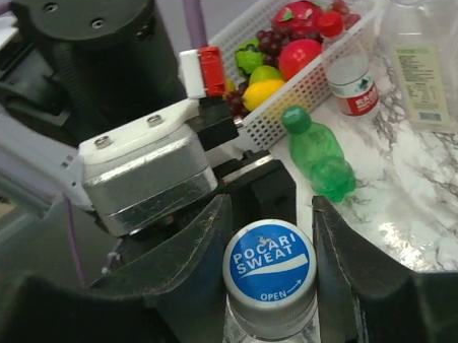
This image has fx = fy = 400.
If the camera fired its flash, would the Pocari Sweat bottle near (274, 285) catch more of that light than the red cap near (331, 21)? yes
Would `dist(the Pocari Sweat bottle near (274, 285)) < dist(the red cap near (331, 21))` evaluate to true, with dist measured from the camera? yes
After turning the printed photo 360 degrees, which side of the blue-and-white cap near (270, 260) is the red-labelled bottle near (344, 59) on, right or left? right
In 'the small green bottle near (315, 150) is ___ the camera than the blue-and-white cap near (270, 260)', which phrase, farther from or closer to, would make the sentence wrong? closer to
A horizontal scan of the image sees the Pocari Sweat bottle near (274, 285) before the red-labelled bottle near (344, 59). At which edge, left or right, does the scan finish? right
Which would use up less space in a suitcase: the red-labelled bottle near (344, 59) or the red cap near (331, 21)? the red cap
